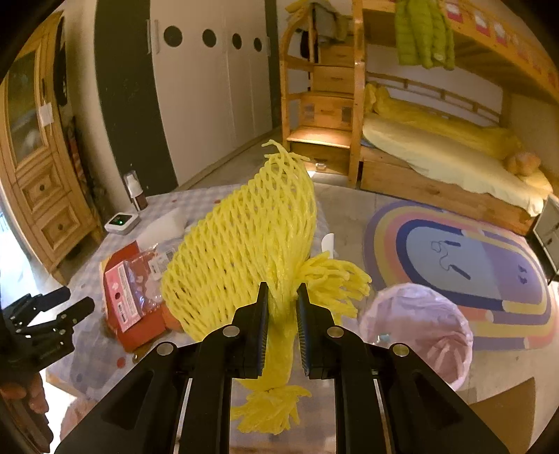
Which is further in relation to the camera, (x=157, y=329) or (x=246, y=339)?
(x=157, y=329)

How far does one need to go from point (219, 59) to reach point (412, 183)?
164.6 centimetres

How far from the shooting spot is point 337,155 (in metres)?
1.322

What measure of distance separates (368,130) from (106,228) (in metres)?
1.231

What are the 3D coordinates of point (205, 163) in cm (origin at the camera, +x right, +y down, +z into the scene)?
(-58.6, -56.8, 149.9)

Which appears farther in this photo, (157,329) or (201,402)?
(157,329)

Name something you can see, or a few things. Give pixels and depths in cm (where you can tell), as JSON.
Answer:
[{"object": "striped rug", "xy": [471, 258]}, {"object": "yellow foam net", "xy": [244, 245]}, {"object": "pink bag", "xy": [415, 324], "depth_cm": 43.3}, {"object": "bunk bed", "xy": [455, 163], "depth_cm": 88.6}]

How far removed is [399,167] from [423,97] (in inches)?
61.73

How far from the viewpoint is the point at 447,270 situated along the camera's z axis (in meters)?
0.743

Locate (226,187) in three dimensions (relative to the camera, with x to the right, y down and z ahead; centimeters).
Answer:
(-12.4, -11.2, 46.1)

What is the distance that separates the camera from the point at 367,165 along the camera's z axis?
1.140m

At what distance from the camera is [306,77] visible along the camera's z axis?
202.6 centimetres

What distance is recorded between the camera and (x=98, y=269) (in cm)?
28.0

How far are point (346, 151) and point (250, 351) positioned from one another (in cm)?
141.3

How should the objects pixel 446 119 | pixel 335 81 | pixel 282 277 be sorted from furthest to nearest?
pixel 446 119, pixel 335 81, pixel 282 277

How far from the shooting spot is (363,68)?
813 millimetres

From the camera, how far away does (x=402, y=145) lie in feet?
3.163

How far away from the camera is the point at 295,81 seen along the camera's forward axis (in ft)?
6.922
